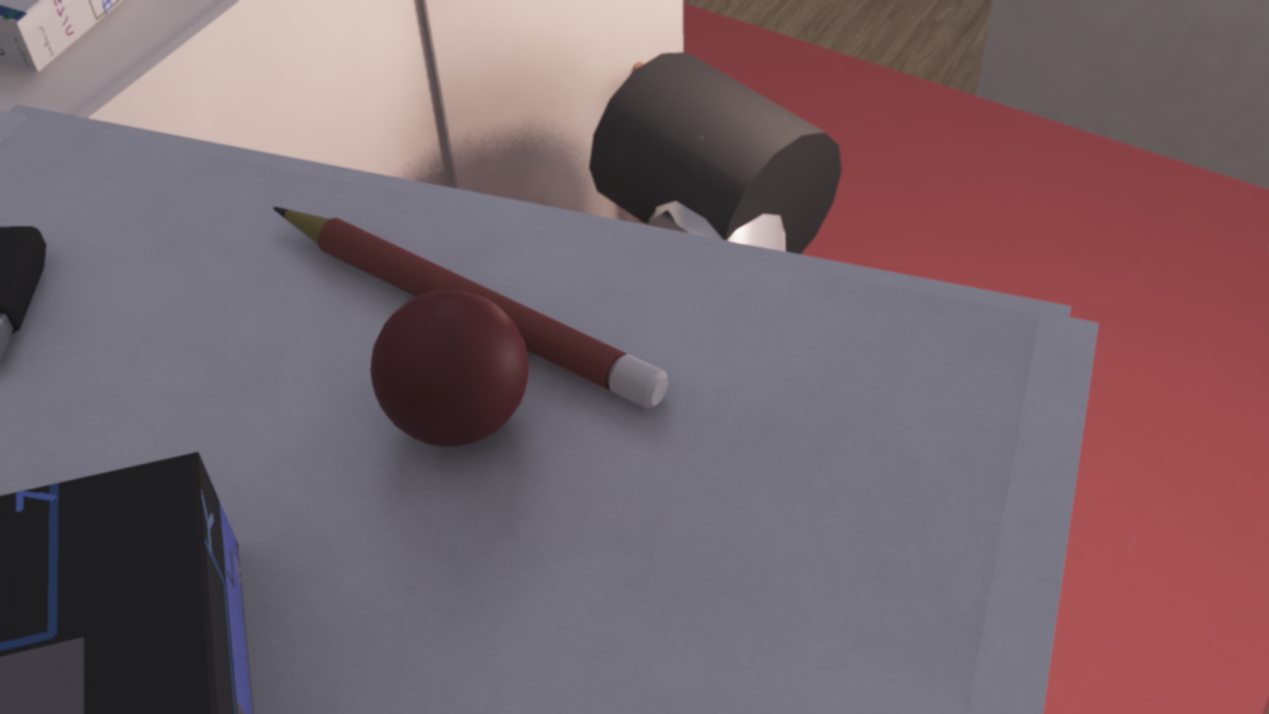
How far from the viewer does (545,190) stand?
0.908 meters

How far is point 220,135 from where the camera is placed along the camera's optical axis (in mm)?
687

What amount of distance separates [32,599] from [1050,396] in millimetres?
173

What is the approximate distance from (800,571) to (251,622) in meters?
0.091

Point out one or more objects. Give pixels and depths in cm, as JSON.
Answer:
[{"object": "ball", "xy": [449, 368], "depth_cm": 23.7}]

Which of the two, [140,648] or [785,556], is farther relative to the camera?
[785,556]

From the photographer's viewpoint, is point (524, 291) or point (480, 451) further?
point (524, 291)

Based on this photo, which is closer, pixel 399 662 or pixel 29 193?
pixel 399 662

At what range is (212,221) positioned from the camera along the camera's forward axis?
0.983 ft

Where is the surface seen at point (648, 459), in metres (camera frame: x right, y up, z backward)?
(0.003, -0.018, -0.253)

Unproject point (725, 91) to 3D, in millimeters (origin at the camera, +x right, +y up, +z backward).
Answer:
(45, 133, -713)

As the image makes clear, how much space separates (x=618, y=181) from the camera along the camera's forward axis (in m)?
0.731

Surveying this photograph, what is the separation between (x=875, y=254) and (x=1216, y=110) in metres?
1.346

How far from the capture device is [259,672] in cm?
22.8

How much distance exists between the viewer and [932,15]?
276.1 centimetres

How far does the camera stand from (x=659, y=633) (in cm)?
23.0

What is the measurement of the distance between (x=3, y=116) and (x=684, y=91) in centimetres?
43.1

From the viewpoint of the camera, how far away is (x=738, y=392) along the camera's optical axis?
26.3 centimetres
